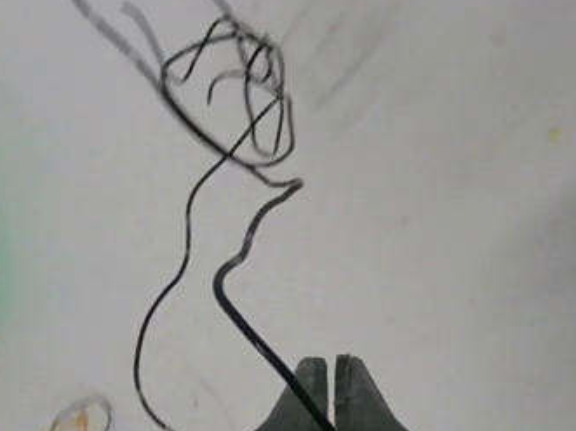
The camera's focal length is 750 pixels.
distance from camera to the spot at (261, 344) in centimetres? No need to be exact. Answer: 35
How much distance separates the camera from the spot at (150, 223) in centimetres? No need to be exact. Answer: 39
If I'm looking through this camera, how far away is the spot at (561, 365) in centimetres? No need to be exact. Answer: 25
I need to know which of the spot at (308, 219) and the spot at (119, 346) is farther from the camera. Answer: spot at (119, 346)
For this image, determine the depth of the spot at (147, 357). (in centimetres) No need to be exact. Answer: 42
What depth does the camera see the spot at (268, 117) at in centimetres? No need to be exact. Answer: 32
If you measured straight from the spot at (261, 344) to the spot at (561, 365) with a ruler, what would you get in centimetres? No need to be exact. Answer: 15
